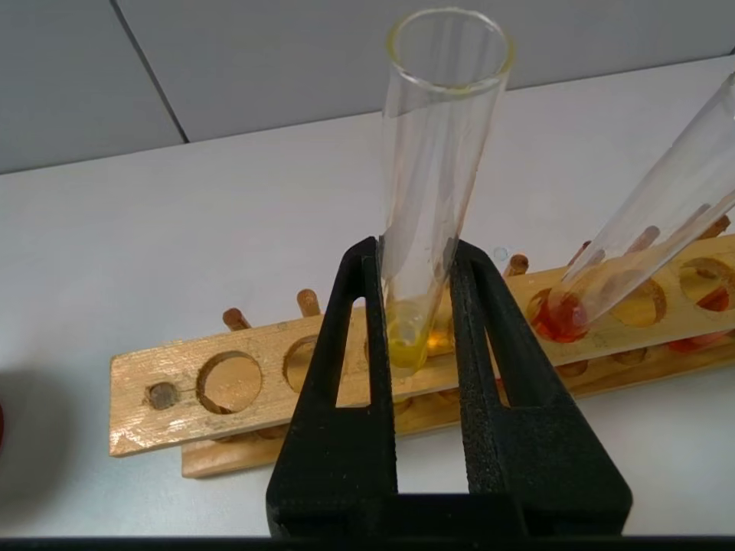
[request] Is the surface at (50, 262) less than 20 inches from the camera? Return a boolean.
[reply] true
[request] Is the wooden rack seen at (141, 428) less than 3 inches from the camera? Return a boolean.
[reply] false
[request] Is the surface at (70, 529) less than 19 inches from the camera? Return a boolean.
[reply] true
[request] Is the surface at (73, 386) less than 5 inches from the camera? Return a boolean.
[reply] false
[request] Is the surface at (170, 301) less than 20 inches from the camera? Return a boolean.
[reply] true
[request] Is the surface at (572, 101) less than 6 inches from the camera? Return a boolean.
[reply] false
